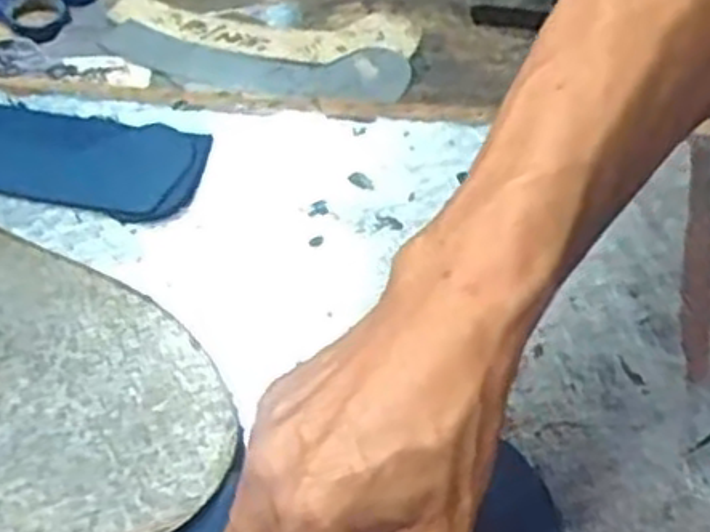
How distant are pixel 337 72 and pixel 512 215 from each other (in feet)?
1.003

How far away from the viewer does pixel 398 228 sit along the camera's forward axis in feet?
1.625

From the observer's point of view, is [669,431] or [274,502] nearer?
[274,502]

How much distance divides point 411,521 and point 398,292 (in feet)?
0.250

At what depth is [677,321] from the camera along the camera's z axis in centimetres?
44.4

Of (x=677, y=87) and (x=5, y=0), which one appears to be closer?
(x=677, y=87)

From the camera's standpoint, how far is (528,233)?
324mm

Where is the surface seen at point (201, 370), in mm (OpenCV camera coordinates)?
(-69, 47, 450)

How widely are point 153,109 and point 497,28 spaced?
22.4 cm

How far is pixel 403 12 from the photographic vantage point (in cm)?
64.6

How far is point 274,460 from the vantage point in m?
0.321

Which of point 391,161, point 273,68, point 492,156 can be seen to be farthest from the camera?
point 273,68

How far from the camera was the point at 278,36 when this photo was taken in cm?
63.4

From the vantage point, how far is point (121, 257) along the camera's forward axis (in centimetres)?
50.4

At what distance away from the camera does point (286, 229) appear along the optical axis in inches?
19.85

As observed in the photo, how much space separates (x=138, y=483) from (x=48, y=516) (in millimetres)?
38

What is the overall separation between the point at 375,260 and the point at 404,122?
0.300 ft

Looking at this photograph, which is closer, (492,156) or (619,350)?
(492,156)

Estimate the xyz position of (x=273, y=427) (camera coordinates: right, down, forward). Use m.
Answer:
(-0.027, 0.054, 0.334)

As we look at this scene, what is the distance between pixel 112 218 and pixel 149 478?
159mm

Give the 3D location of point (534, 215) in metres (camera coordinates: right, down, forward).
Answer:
(0.058, -0.017, 0.324)

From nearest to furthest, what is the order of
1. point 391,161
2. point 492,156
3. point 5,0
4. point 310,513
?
point 310,513, point 492,156, point 391,161, point 5,0

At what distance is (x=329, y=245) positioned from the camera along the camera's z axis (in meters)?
0.497
